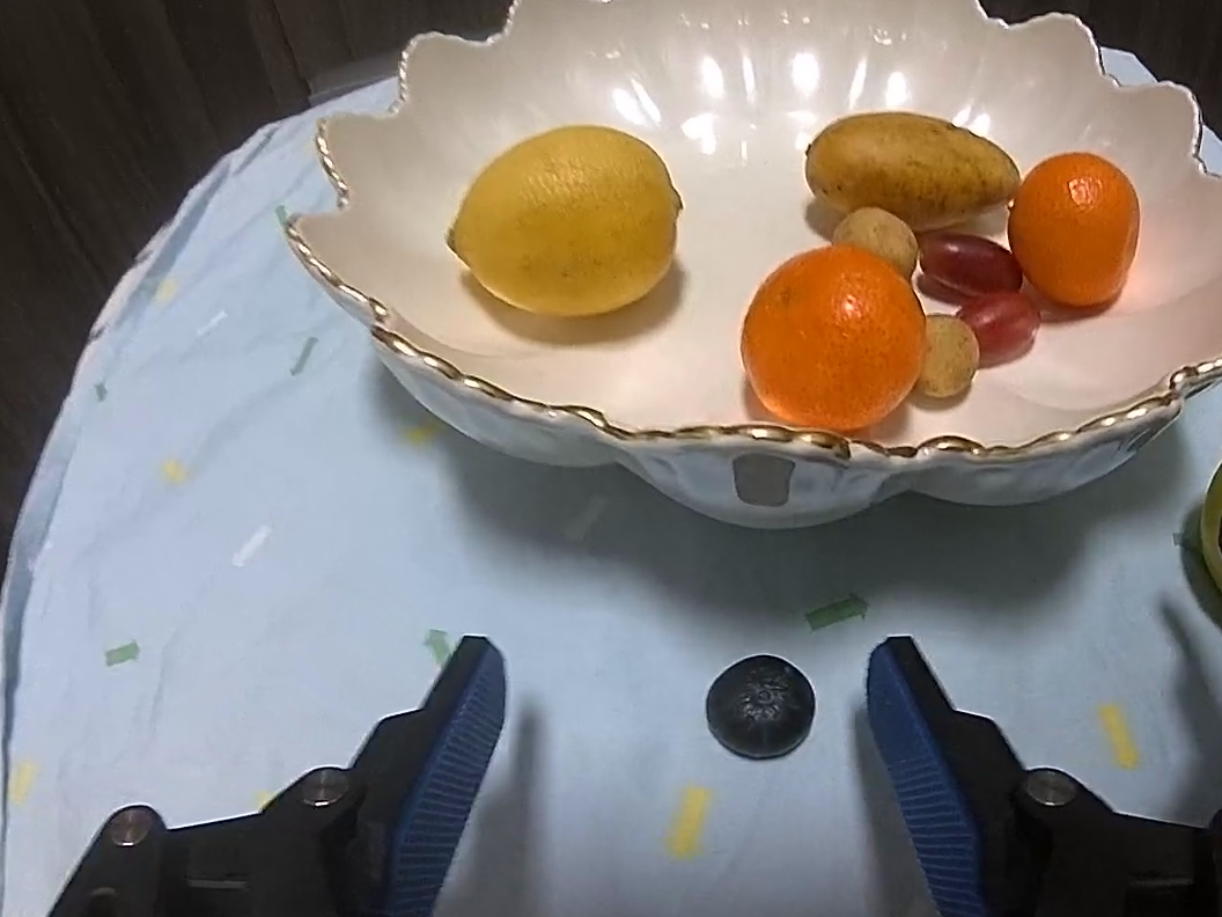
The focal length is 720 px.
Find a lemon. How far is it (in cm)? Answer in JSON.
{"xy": [567, 219], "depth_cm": 16.8}
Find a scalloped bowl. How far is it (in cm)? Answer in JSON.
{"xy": [775, 479], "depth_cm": 10.5}
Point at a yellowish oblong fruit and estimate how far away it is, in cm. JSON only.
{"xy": [911, 169], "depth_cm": 19.5}
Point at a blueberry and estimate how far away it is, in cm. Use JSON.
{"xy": [760, 705], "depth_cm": 13.3}
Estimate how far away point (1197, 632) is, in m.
0.140
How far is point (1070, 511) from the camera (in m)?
0.165
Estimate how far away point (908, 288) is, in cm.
15.8
